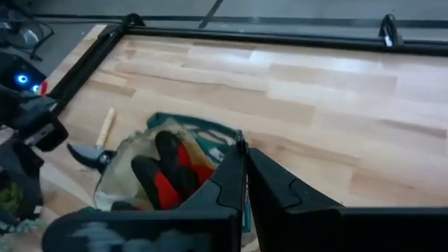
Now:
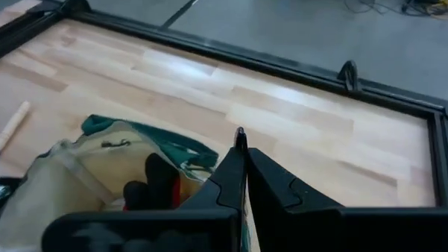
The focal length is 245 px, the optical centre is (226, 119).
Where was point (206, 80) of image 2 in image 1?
[245, 64]
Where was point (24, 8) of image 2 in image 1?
[96, 34]
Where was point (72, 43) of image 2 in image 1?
[133, 55]
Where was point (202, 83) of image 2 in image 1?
[242, 67]
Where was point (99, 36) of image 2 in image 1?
[152, 43]
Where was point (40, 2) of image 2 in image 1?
[106, 26]
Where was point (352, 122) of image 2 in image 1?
[396, 79]
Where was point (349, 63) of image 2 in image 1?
[387, 17]
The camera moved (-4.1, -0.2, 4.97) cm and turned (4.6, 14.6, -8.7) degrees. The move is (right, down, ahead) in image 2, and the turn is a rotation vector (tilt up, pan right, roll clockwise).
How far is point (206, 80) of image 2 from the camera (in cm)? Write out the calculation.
In image 1: (245, 64)
Lens distortion: small
Corrected for the turn = (245, 64) rotated by (-4.6, -14.6, 8.7) degrees = (189, 83)
Shift in x = 189 - 206 = -17 px
Pixels from centre = 189 - 226 = -37 px
Depth = (focal length · move right - pixels from centre · move ahead) / shift = (245 · (-4.1) - (-37) · 4.97) / (-17) = (-1004.5 - (-183.89)) / (-17) = -820.61 / (-17) = 48.3 cm
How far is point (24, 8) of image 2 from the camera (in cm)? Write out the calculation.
In image 1: (96, 34)
Lens distortion: small
Corrected for the turn = (96, 34) rotated by (-4.6, -14.6, 8.7) degrees = (24, 16)
Shift in y = 16 - 8 = 8 px, too small to triangulate
Depth by eye ≈ 63.9 cm
